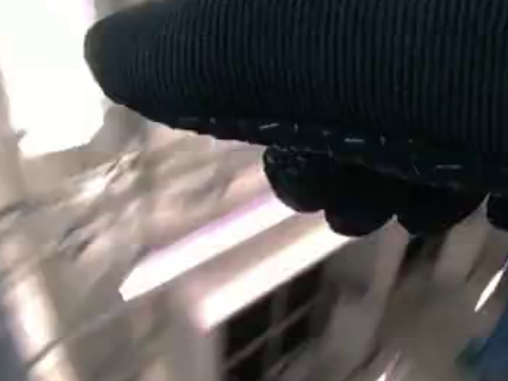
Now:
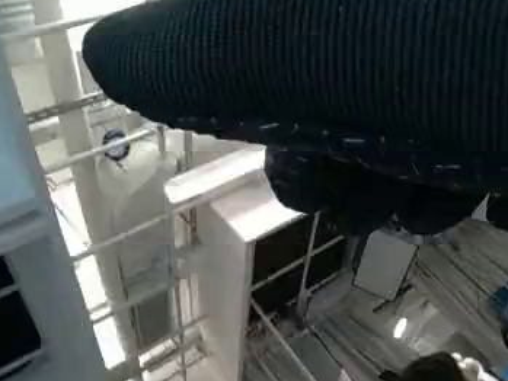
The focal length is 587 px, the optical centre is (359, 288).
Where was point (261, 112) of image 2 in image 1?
on the gripper
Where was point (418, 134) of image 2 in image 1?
on the gripper
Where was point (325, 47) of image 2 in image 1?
on the gripper
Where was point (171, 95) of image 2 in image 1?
on the gripper
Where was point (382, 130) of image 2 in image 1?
on the gripper
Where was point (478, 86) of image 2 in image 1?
on the gripper
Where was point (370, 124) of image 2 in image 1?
on the gripper
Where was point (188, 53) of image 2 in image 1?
on the gripper
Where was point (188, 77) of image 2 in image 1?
on the gripper
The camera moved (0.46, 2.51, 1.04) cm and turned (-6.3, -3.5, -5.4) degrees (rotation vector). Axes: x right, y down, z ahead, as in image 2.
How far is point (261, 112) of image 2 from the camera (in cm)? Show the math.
Same point in image 1: it moves with the camera, so can't triangulate
Estimated depth ~ 8.0 cm
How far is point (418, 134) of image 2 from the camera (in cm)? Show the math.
Same point in image 1: it moves with the camera, so can't triangulate
Estimated depth ~ 7.1 cm
